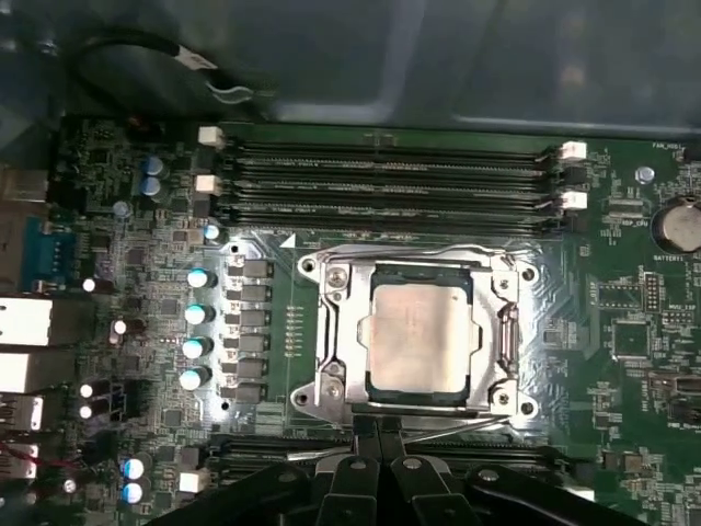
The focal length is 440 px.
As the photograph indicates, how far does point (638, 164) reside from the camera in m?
0.191

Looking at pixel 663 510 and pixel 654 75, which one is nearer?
pixel 654 75

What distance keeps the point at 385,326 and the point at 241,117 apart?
10.9 cm

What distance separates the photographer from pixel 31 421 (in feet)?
0.540

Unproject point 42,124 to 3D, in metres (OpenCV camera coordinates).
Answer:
(-0.105, -0.050, 0.148)

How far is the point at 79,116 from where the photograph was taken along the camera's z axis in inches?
7.54

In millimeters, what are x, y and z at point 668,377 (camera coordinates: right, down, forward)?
(136, 47, 182)

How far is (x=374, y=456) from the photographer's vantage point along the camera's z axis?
12.3 centimetres

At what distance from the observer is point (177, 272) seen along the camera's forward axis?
185 mm

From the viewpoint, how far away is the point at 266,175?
18.6 centimetres

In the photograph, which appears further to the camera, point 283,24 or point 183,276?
point 183,276

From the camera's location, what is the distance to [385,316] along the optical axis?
0.177 m

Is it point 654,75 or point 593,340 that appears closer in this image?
point 654,75

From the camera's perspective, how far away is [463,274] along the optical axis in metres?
0.182

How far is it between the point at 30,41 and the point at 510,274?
18.8 centimetres

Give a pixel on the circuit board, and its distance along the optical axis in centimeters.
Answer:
(275,439), 17.8 centimeters

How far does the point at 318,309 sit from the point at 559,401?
0.356 ft

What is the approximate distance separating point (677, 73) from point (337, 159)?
125 mm

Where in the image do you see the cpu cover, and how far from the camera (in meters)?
(330,330), 0.179 meters
